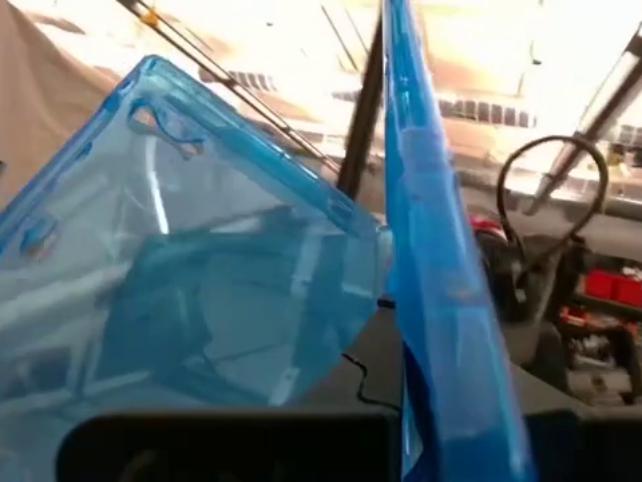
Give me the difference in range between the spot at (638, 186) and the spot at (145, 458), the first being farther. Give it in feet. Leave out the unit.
11.9
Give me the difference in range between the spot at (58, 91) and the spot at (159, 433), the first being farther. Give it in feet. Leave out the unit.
9.3
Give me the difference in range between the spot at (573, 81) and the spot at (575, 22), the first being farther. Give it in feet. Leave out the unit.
1.4
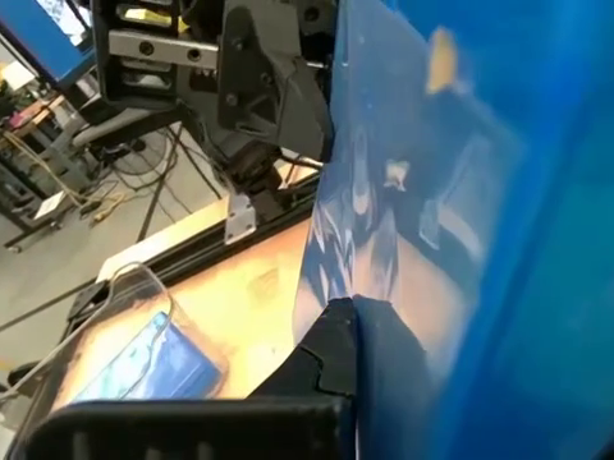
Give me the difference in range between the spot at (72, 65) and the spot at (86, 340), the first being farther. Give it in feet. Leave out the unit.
1.1
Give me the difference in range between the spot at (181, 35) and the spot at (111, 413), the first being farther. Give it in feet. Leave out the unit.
0.5
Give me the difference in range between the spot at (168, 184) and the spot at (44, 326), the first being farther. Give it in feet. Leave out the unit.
2.2
